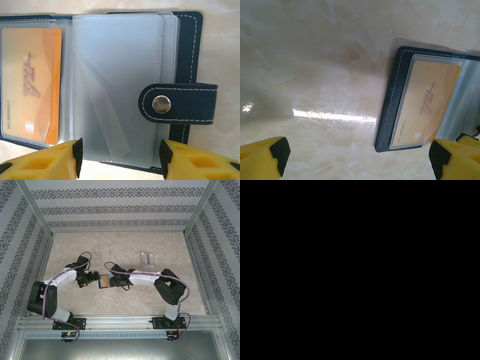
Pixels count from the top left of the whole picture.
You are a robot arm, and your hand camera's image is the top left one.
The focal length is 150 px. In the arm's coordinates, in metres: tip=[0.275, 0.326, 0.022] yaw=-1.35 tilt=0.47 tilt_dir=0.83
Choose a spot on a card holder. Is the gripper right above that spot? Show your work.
Card holder: pixel (187, 56)
Going straight down, the gripper lands at: (122, 145)
Gap right in the picture ≈ 0.038 m
Gap up in the picture ≈ 0.057 m
Picture right, in the arm's axes = (cos(yaw), sin(yaw)) = (cos(-1.35), sin(-1.35)) = (0.219, -0.976)
Picture up, in the arm's axes = (-sin(yaw), cos(yaw)) = (0.976, 0.219)
Move = gap right × picture right + gap up × picture up = 0.038 × (0.219, -0.976) + 0.057 × (0.976, 0.219) = (0.064, -0.025) m
New position = tip + move = (0.275, 0.326) + (0.064, -0.025) = (0.339, 0.301) m
Distance to move = √(0.064² + (-0.025)²) = 0.069 m
Lined up (within 0.02 m)? 0.069 ≥ 0.02, so no
